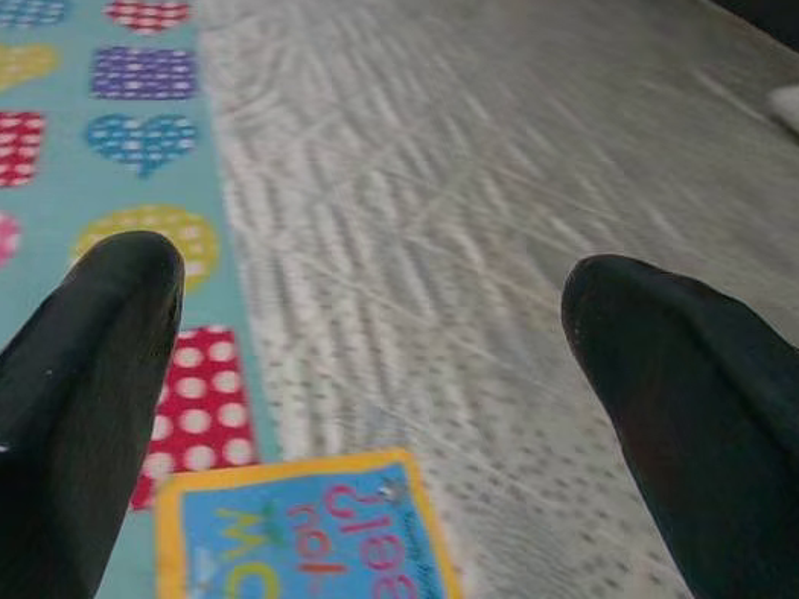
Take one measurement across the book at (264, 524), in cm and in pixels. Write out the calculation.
True span ≈ 18.8 cm
Edges: (155, 524), (437, 524)
Apparent span = 437 - 155 = 282 px
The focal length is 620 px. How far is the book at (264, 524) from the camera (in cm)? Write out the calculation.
Distance = focal length * true span / apparent span = 620 * 18.8 / 282 = 41.3 cm
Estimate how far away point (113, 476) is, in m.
0.077
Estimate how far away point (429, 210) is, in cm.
69.6
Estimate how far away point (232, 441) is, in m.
0.453
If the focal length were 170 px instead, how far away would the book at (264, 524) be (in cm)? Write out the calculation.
Distance = focal length * true span / apparent span = 170 * 18.8 / 282 = 11.3 cm
